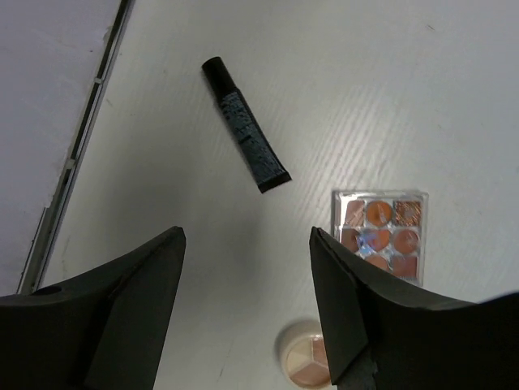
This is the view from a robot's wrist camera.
1. If the photo were read like a map with north at the top, which of the round compact at pixel 303,361 or the palette at pixel 379,225 would be further north?
The palette
2. With pixel x growing to the right, is the palette at pixel 379,225's x-coordinate larger or smaller than the gripper's in the camera image?
Larger
3. Which of the palette at pixel 379,225 or the round compact at pixel 303,361 sits with a smaller gap to the image's upper border?
The palette
